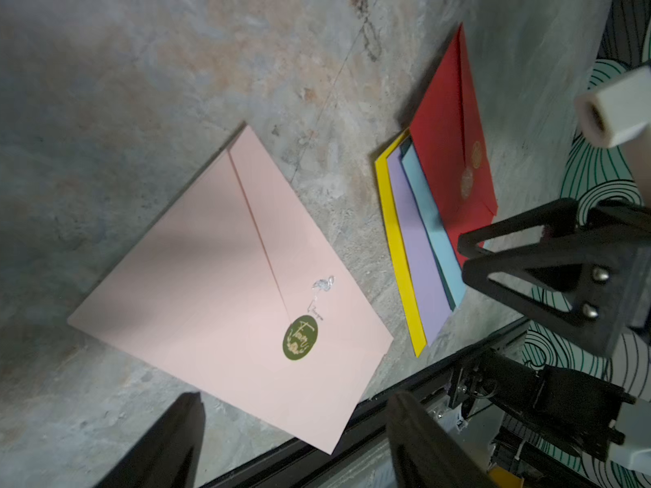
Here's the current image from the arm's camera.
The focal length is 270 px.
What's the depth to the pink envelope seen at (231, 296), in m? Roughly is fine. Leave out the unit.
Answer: 0.14
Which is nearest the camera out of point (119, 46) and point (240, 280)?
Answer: point (119, 46)
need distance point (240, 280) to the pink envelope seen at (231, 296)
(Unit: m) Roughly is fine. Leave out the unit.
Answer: 0.01
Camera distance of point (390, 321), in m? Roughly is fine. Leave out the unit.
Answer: 0.26
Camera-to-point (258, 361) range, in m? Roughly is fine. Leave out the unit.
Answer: 0.17
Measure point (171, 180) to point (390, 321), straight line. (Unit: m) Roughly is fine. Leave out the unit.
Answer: 0.22
